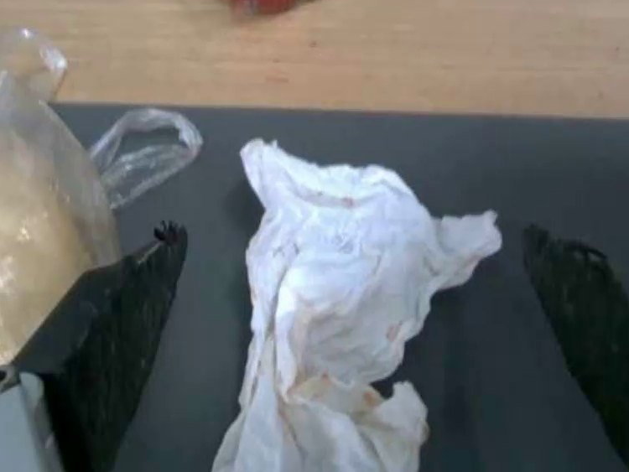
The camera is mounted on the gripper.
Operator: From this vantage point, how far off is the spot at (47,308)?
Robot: 120 mm
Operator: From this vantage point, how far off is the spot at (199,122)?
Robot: 206 mm
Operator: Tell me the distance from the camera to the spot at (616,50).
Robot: 250 mm
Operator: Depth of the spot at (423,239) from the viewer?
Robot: 157 mm
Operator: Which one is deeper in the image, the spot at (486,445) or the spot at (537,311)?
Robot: the spot at (537,311)
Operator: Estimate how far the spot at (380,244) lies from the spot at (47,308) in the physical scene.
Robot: 109 mm
